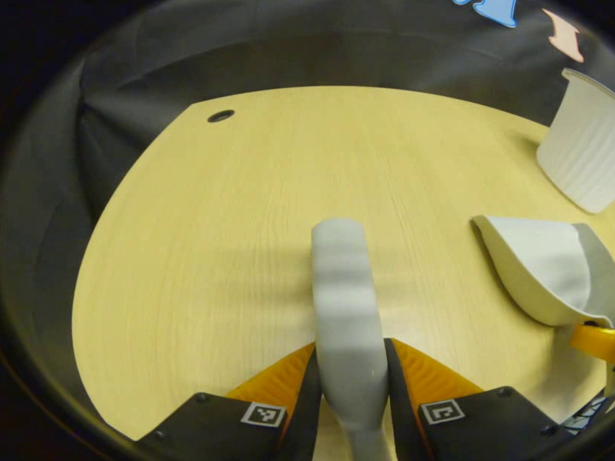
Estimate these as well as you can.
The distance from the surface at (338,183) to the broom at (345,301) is 17cm.
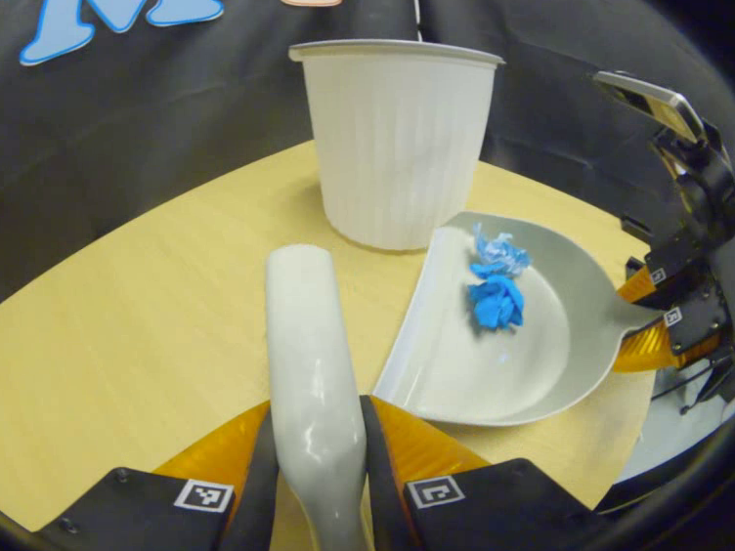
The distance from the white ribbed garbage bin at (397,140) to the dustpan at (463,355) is 20cm.
